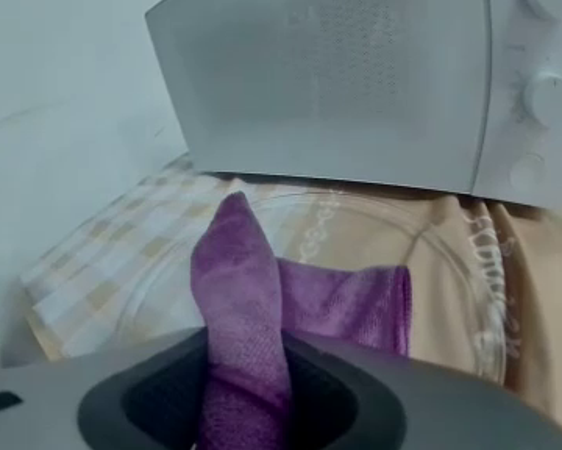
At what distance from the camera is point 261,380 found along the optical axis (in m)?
0.07

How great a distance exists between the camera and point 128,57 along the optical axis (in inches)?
16.32

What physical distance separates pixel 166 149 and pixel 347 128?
522mm

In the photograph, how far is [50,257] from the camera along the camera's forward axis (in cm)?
24.6

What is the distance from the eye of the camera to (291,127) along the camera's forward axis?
0.24m

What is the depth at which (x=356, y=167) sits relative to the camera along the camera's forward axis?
23.7cm

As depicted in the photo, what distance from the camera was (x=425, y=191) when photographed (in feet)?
0.76

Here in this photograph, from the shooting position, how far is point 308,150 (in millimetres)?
250

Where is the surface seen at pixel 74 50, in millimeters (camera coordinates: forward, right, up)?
(298, -410, 361)

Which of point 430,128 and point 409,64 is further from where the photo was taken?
point 430,128

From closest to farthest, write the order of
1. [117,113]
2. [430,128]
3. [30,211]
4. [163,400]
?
[163,400]
[430,128]
[30,211]
[117,113]

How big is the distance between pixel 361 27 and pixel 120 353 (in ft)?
0.83

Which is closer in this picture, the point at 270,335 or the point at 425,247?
the point at 270,335

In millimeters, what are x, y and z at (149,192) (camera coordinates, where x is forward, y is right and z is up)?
(356, -222, 54)

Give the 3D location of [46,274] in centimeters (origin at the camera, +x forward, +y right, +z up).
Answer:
(21.3, -29.9, -6.9)

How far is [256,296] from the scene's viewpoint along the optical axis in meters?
0.10

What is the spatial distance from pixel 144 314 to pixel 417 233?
229mm

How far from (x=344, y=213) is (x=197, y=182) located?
23.7 centimetres

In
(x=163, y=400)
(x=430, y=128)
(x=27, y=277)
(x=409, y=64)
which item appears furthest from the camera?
(x=27, y=277)

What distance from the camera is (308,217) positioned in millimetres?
230

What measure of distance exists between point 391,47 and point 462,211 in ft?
0.50

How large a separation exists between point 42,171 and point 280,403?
521mm

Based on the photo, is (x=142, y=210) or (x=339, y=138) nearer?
(x=339, y=138)
